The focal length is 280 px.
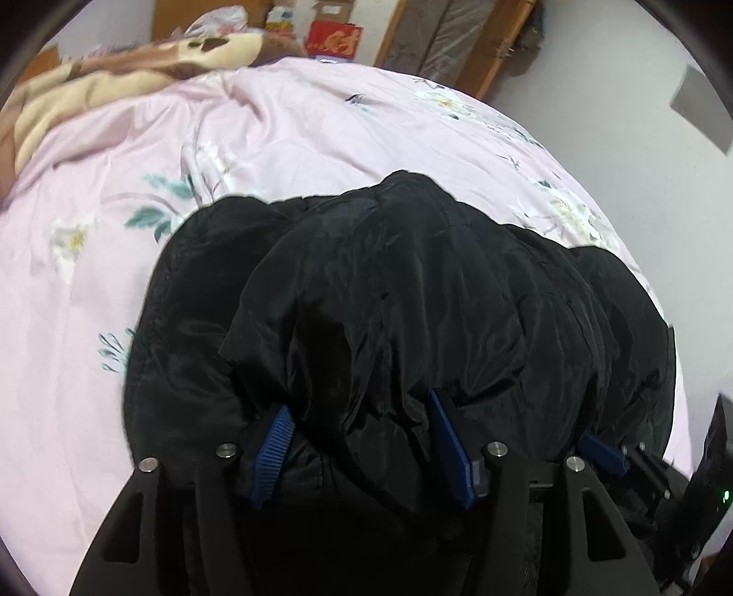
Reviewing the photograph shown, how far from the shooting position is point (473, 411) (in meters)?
0.10

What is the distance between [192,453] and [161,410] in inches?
0.89

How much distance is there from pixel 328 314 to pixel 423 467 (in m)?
0.06

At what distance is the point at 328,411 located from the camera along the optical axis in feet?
0.29

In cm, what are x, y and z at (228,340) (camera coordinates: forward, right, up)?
(9.1, -4.7, -0.7)

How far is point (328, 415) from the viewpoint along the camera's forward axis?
0.292 feet

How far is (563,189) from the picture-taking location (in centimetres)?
40.2

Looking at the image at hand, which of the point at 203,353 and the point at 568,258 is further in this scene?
the point at 568,258

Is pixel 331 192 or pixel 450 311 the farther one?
pixel 331 192

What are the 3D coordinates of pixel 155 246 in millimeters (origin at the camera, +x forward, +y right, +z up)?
(166, -157, 55)

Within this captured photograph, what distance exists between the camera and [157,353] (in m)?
0.10

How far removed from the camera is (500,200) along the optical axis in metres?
0.32

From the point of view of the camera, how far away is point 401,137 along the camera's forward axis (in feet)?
1.09

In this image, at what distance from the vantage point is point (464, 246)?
124 mm

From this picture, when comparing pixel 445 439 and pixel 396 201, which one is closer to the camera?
pixel 445 439

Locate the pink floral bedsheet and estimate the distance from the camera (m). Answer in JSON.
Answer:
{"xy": [284, 119], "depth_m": 0.294}

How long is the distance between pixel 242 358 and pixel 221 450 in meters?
0.03
